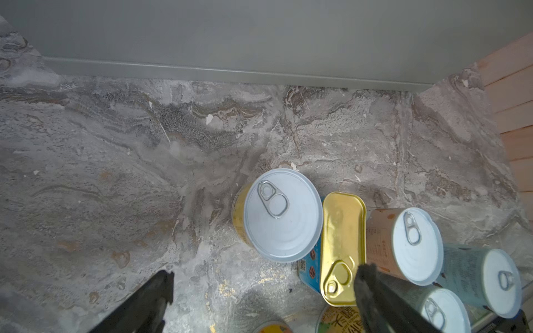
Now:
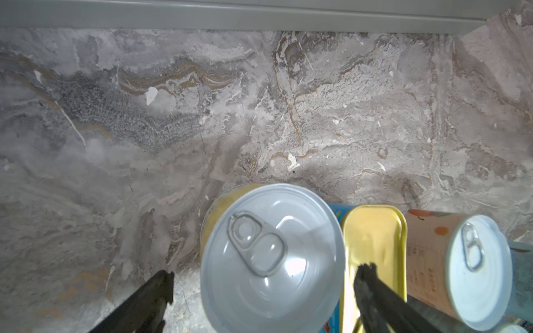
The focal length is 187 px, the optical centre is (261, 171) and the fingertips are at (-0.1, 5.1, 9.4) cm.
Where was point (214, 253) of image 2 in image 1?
[250, 200]
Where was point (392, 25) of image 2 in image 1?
[365, 85]
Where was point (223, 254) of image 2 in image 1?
[255, 201]
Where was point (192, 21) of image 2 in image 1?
[236, 78]
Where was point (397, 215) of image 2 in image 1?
[359, 202]
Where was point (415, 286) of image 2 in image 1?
[376, 256]
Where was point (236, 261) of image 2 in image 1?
[261, 206]
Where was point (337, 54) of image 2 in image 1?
[326, 101]
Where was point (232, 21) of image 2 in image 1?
[260, 79]
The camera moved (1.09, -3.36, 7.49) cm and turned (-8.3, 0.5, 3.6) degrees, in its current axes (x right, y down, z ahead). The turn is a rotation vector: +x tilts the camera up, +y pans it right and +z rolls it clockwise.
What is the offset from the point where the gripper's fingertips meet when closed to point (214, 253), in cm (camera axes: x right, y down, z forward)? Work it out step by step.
In image 1: (250, 200)
Lens distortion: small
Corrected for the turn = (250, 200) rotated by (8.3, -0.5, -3.6) degrees = (249, 173)
Shift in y = 173 - 253 = -80 px
Pixels from centre = 173 - 171 = 2 px
Depth = (focal length * move down - pixels from centre * move ahead) / shift = (187 * (-3.36) - 2 * 7.49) / (-80) = (-628.32 - 14.98) / (-80) = -643.3 / (-80) = 8.0 cm
Right of the camera ~ -2.0 cm
Down from the camera ~ 3.3 cm
Offset = (right, down, depth) - fingertips = (-2.0, 3.3, 8.0) - (-0.1, 5.1, 9.4) = (-1.9, -1.8, -1.4) cm
If I closed now, would that point be between the fingertips? no
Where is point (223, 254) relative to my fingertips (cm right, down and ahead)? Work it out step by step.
In image 1: (255, 201)
Lens distortion: small
Corrected for the turn = (255, 201) rotated by (8.3, -0.5, -3.6) degrees = (254, 174)
Shift in y = 174 - 254 = -80 px
Pixels from centre = 174 - 171 = 3 px
Depth = (focal length * move down - pixels from centre * move ahead) / shift = (187 * (-3.36) - 3 * 7.49) / (-80) = (-628.32 - 22.47) / (-80) = -650.79 / (-80) = 8.1 cm
Right of the camera ~ -1.6 cm
Down from the camera ~ 3.4 cm
Offset = (right, down, depth) - fingertips = (-1.6, 3.4, 8.1) - (-0.1, 5.1, 9.4) = (-1.5, -1.7, -1.3) cm
If I closed now, would that point be between the fingertips? no
